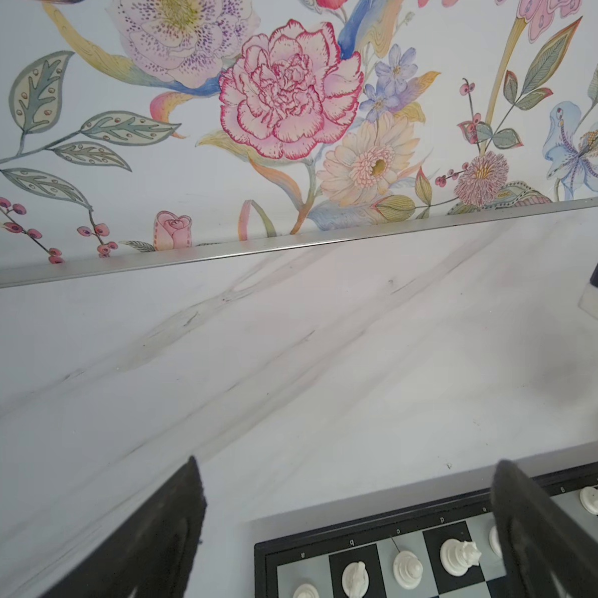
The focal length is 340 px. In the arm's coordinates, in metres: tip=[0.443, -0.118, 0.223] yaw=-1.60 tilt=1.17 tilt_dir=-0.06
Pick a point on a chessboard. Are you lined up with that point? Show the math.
Chessboard: at (308, 557)
Going straight down, the gripper lands at: (326, 552)
Offset right in the image ≈ -0.013 m
Offset up in the image ≈ -0.002 m
Image right, in the arm's axes = (cos(yaw), sin(yaw)) = (cos(-1.60), sin(-1.60)) = (-0.029, -1.000)
Image up, in the arm's axes = (-sin(yaw), cos(yaw)) = (1.000, -0.029)
Move = offset right · image right + offset up · image up = -0.013 · (-0.029, -1.000) + (-0.002) · (1.000, -0.029) = (-0.002, 0.013) m
Target = tip + move = (0.443, -0.118) + (-0.002, 0.013) = (0.441, -0.105) m
Distance to move = √((-0.002)² + 0.013²) = 0.013 m
Lined up (within 0.02 m)? 0.013 < 0.02, so yes
